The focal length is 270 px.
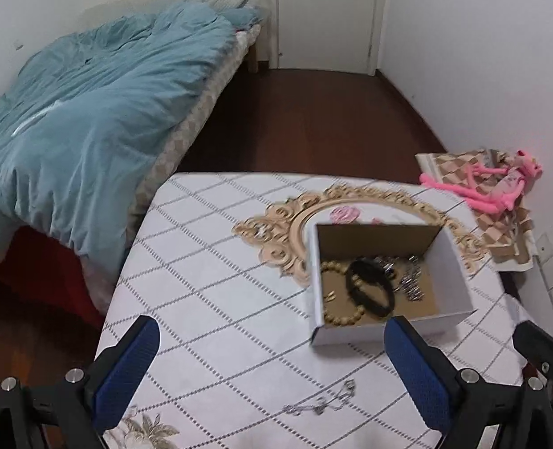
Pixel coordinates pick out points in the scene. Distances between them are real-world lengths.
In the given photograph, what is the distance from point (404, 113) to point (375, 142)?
1.845 feet

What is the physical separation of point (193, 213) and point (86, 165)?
0.178 metres

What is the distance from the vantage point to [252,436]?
0.691ft

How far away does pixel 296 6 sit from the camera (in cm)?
164.0

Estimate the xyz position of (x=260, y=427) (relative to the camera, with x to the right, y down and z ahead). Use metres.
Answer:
(-0.015, 0.201, 0.217)

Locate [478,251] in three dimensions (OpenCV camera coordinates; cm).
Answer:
(33.0, 3.9, 35.5)

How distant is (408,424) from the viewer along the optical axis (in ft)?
0.687

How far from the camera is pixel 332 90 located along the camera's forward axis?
1.816m

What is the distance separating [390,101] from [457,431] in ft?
6.986

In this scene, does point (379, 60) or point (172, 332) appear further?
point (379, 60)

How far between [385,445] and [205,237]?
0.346m

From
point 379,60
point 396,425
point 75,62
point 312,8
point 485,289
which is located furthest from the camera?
point 379,60

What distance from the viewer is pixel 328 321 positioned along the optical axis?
11.44 inches

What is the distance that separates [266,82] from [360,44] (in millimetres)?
901

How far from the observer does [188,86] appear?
0.576 metres

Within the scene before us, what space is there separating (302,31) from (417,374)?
7.859ft

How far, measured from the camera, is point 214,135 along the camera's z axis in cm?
137.9

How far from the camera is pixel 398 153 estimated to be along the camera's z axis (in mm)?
1311

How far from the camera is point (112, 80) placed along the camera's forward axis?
54.1 cm

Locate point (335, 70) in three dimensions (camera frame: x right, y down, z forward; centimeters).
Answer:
(51.7, -136.2, 209.5)

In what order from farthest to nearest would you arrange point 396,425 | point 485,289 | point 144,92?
point 144,92 → point 485,289 → point 396,425

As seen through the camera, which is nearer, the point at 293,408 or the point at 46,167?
the point at 293,408
